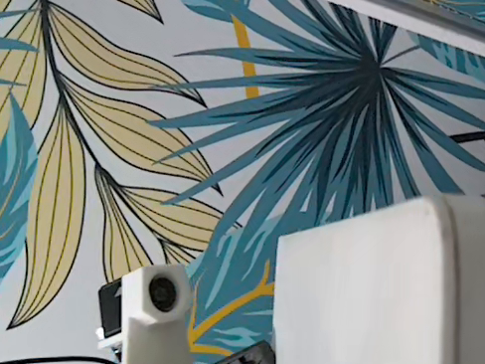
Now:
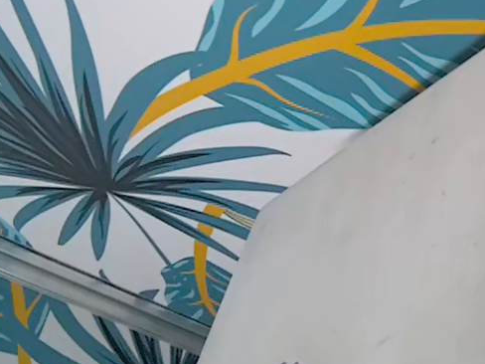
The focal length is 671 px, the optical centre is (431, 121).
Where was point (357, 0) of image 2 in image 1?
out of view
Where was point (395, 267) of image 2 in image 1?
out of view
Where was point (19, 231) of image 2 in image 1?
out of view
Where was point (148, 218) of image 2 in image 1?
out of view
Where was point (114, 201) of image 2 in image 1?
out of view
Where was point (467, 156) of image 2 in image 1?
out of view
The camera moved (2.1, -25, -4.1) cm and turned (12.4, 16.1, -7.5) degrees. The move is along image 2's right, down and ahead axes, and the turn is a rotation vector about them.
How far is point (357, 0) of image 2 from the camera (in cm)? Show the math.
Match in image 1: out of view, so can't triangulate
Estimated depth ≈ 34.3 cm
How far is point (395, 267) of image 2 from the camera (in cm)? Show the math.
Match in image 1: out of view, so can't triangulate
Estimated depth ≈ 19.7 cm
